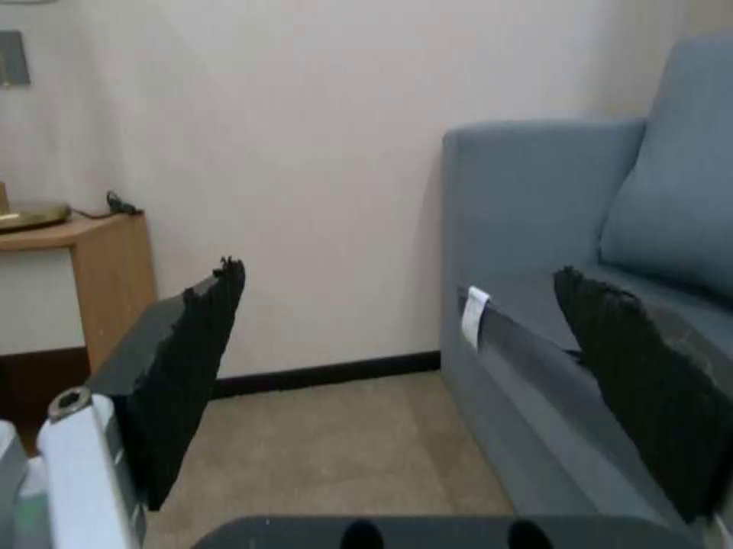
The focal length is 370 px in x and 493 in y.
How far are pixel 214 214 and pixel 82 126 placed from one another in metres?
0.355

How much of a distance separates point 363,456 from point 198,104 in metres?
0.798

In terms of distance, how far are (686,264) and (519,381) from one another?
43.5 cm

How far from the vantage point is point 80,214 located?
0.893 meters

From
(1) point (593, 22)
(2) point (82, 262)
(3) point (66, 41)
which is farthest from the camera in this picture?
(1) point (593, 22)

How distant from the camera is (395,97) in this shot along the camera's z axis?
3.429 feet

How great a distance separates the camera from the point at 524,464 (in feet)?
2.132

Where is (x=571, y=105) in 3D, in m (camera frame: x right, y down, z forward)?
(0.630, -0.394, 1.128)

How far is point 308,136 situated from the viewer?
1.027 meters

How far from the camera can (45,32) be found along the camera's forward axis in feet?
2.921

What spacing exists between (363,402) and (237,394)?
0.378 metres

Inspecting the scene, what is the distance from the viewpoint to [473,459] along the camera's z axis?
0.867 metres

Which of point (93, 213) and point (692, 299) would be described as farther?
point (93, 213)

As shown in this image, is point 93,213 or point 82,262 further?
point 93,213

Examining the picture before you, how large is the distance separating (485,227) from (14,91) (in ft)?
3.928

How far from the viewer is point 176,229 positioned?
1.009 metres

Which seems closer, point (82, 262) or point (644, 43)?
point (82, 262)

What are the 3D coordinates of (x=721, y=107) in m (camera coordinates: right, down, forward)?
(0.737, -0.263, 0.763)

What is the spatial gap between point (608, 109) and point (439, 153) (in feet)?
1.842

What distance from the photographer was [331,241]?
1083 millimetres

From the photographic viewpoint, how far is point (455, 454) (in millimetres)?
878

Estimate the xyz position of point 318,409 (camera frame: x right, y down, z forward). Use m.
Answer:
(-0.134, 0.281, 1.042)

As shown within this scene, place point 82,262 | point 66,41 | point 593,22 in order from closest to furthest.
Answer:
point 82,262 → point 66,41 → point 593,22
